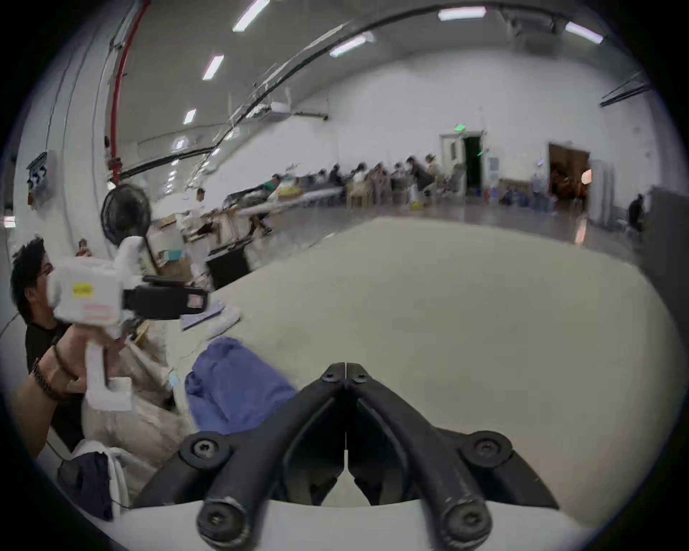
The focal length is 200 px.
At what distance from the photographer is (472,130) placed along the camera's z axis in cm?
425.8

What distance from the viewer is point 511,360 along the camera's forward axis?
10.99 inches

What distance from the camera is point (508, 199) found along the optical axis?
415.6 centimetres

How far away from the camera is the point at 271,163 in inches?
331.35

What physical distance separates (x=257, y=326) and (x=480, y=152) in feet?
22.97

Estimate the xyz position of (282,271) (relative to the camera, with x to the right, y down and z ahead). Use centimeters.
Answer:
(-25.2, -1.9, 80.9)

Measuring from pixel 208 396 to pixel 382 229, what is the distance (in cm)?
111.3

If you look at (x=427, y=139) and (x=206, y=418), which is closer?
(x=206, y=418)

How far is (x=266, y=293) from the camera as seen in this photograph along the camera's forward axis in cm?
65.3

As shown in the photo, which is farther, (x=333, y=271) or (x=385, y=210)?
(x=385, y=210)

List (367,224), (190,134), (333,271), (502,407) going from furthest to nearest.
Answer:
(190,134) > (367,224) > (333,271) > (502,407)

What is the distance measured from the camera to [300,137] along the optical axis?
835.7 cm

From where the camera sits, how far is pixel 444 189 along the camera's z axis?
4296 mm

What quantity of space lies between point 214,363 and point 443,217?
3.87 m

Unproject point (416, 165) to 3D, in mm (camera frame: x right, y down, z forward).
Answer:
(1598, -2443, 3904)

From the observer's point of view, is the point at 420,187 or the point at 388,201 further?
the point at 388,201

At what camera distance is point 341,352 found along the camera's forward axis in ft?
1.29

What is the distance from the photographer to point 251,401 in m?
0.26

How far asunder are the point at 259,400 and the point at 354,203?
19.053 ft

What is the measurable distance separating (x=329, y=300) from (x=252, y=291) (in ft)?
1.02

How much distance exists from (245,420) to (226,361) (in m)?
0.13

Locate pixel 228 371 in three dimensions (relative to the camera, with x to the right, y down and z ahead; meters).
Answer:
(-0.212, 0.174, 0.306)

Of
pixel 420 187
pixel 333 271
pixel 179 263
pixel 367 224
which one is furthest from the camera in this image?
pixel 420 187
